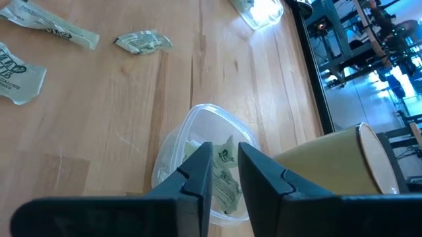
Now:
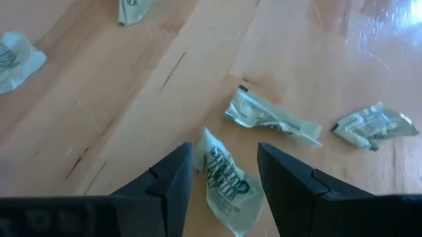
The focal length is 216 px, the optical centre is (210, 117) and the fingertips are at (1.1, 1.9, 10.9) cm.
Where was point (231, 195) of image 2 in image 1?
[7, 74]
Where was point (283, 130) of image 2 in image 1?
[59, 31]
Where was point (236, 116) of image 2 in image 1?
[11, 17]
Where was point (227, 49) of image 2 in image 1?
out of view
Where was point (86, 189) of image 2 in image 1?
out of view
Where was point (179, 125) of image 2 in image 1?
out of view
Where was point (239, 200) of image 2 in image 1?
[17, 78]
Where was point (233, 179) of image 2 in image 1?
[8, 63]
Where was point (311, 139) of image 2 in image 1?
[89, 42]
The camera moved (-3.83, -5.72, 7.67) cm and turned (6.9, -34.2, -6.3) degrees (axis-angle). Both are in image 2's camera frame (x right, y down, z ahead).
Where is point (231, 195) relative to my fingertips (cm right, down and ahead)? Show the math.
Same point in image 1: (7, 74)
Lens distortion: small
With the camera's turn undone = (7, 74) rotated by (-6.9, 34.2, 6.3) degrees = (180, 99)
Parallax in y = 99 − 195 = -96 px
Pixels from centre = 99 − 117 = -18 px
Depth = (focal length × move down − pixels from centre × move ahead) / parallax = (216 × (-5.72) − (-18) × 7.67) / (-96) = (-1235.52 − (-138.06)) / (-96) = -1097.46 / (-96) = 11.4 cm
Right of the camera = (x − centre x) × depth / focal length = (231 − 210) × 11.4 / 216 = 1.1 cm
Down from the camera = (y − centre y) × depth / focal length = (195 − 117) × 11.4 / 216 = 4.1 cm
From the fingertips = (right, down, depth) − fingertips = (1.1, 4.1, 11.4) − (1.1, 1.9, 10.9) = (0.0, 2.2, 0.5) cm
Between the fingers? no
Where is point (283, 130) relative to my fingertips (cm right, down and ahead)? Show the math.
Same point in image 1: (59, 31)
Lens distortion: small
With the camera's turn undone = (59, 31) rotated by (-6.9, 34.2, 6.3) degrees = (216, 66)
Parallax in x = 216 − 283 = -67 px
Pixels from centre = 216 − 210 = 6 px
Depth = (focal length × move right − pixels from centre × move ahead) / parallax = (216 × (-3.83) − 6 × 7.67) / (-67) = (-827.28 − 46.02) / (-67) = -873.3 / (-67) = 13.0 cm
Right of the camera = (x − centre x) × depth / focal length = (283 − 210) × 13.0 / 216 = 4.4 cm
Down from the camera = (y − centre y) × depth / focal length = (130 − 117) × 13.0 / 216 = 0.8 cm
From the fingertips = (right, down, depth) − fingertips = (4.4, 0.8, 13.0) − (1.1, 1.9, 10.9) = (3.3, -1.1, 2.1) cm
Between the fingers? no
